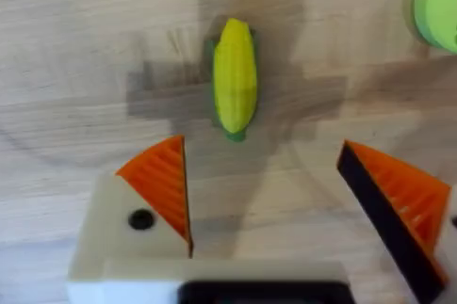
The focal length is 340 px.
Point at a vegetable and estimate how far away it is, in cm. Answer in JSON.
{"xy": [235, 76], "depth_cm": 25.2}
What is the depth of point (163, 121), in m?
0.29
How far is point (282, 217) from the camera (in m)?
0.34
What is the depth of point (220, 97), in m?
0.26
